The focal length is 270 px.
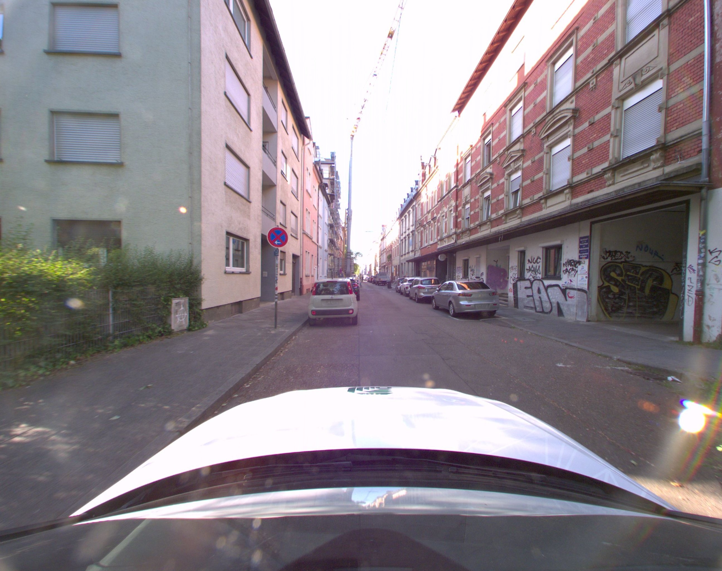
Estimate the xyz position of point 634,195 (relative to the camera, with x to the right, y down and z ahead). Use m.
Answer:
(6.43, -2.08, 6.46)

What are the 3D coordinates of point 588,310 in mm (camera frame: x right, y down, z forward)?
(7364, 853, 8922)

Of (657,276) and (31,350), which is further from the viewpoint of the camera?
(657,276)

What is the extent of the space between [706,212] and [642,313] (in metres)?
4.40

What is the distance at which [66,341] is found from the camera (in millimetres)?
4039

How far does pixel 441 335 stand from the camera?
7219mm

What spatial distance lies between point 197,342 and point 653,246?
13894 millimetres

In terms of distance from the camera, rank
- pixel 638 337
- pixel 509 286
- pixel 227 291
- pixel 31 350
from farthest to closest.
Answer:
pixel 509 286 → pixel 227 291 → pixel 638 337 → pixel 31 350

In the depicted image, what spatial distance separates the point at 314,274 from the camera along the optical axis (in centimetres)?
2687

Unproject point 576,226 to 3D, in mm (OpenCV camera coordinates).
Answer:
(7455, -1993, 9562)

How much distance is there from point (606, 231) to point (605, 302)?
2.35m

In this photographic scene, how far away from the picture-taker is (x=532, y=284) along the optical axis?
11.9 meters

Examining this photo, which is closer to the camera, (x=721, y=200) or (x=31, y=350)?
(x=31, y=350)

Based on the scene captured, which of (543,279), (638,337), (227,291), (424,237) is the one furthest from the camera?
(424,237)

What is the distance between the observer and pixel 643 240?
357 inches

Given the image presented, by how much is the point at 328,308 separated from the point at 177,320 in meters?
3.91

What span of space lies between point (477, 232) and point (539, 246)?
21.0 feet

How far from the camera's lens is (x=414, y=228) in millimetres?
36670

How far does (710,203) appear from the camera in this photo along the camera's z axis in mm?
5986

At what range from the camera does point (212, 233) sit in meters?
7.84

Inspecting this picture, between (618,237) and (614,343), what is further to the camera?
(618,237)

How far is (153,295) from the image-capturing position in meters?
5.89

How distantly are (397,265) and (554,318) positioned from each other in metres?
42.4
